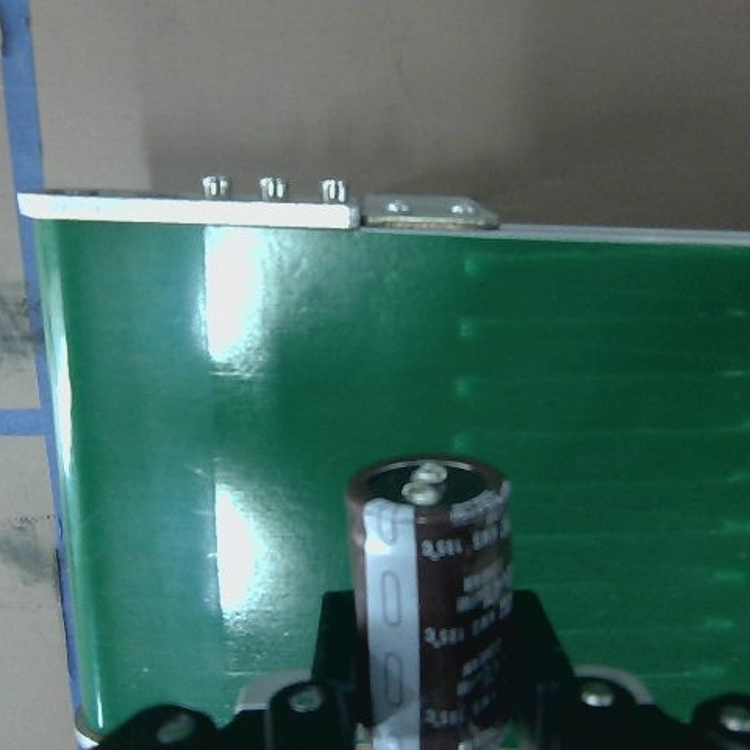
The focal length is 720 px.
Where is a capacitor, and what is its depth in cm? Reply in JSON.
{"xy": [427, 514], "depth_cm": 12.7}
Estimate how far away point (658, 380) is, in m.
0.18
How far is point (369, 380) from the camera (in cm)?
18.5
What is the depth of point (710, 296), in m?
0.18
